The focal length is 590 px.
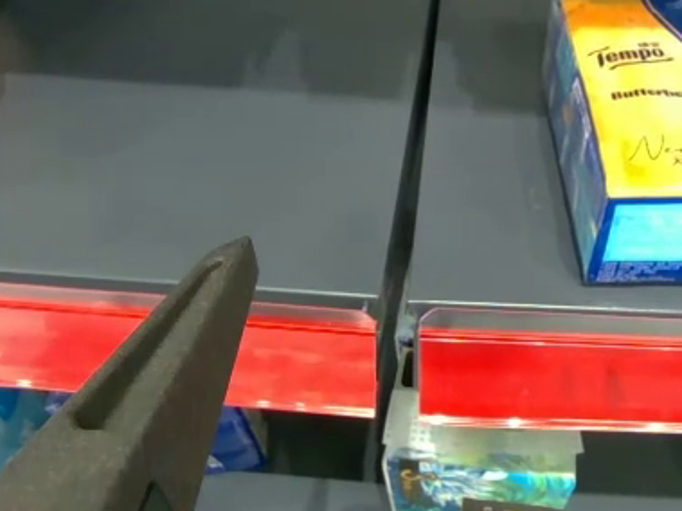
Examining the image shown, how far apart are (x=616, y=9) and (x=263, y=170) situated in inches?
6.87

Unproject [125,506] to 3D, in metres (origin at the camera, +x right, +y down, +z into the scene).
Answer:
(-0.025, 0.030, 0.073)

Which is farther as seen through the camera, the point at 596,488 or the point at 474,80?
the point at 596,488

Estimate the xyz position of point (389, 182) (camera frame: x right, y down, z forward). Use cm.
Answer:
(2.3, -3.3, 26.6)

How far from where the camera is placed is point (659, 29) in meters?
0.234

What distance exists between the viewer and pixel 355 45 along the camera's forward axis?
0.348 metres

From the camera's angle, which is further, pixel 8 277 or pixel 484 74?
pixel 484 74

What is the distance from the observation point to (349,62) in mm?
336

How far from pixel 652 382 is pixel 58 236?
246 mm

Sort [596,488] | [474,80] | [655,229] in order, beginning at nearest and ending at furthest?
[655,229], [474,80], [596,488]

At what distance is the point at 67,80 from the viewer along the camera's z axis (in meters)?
0.346

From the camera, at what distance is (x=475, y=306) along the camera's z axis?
0.216 meters

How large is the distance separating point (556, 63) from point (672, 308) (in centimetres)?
13.1

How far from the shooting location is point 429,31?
0.362 m

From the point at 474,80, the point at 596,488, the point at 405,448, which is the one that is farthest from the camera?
the point at 596,488

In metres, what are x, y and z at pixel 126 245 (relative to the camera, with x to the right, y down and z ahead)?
(-0.086, -0.004, 0.257)

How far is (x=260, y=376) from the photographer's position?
0.236m

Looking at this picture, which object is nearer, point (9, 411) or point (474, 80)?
point (474, 80)

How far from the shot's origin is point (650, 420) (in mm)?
209

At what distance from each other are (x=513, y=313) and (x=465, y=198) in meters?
0.065

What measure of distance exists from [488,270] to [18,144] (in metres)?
0.235

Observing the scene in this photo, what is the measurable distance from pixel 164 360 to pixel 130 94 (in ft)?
0.894

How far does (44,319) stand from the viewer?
245 millimetres
